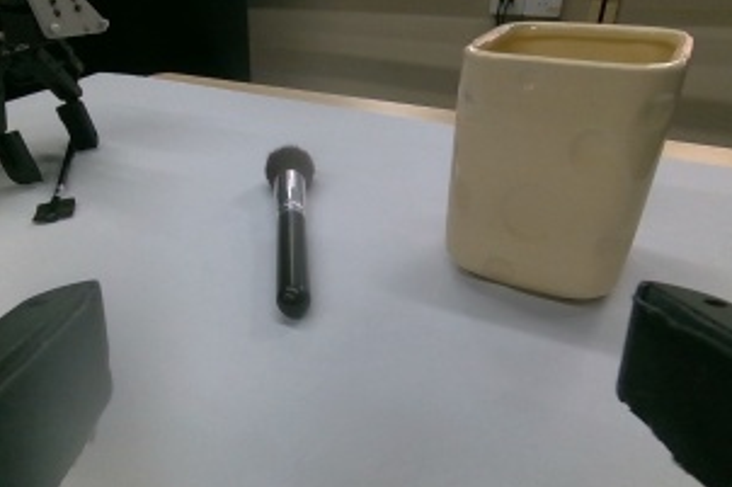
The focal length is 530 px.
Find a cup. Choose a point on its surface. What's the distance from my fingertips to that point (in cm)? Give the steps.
Where the fingertips would meet: pixel (355, 293), depth ≈ 11.2 cm
Cup: pixel (570, 88), depth ≈ 19.5 cm
Ahead = object depth - fingertip depth = 19.5 - 11.2 = 8.3 cm
Right of the fingertips ≈ 8.7 cm
Down from the fingertips ≈ -7.2 cm
Total distance = √(ahead² + right² + down²) = √(8.3² + 8.7² + (-7.2)²) = 14.0 cm
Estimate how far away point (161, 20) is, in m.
1.280
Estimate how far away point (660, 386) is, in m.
0.080
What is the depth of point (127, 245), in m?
0.312
